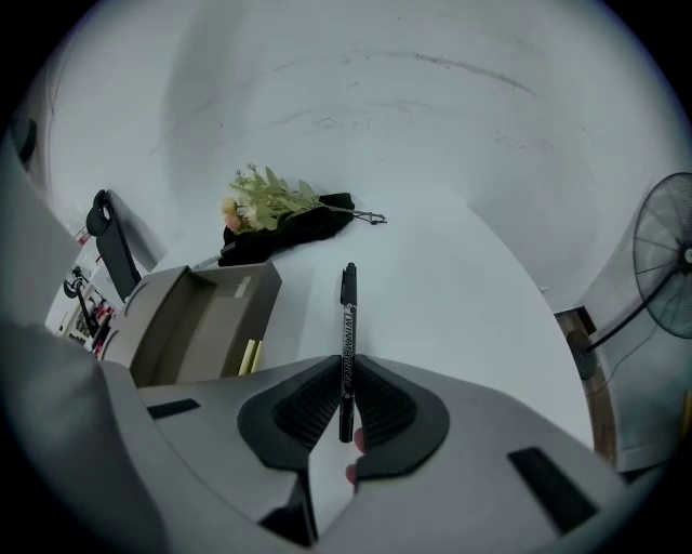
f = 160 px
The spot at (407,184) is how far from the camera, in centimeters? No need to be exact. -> 32 cm
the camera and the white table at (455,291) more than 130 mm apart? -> Yes
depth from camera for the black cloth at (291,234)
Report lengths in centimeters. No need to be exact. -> 26 cm
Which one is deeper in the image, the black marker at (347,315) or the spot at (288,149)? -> The spot at (288,149)
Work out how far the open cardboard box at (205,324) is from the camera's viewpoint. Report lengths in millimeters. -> 179 mm
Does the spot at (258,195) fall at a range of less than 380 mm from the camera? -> Yes
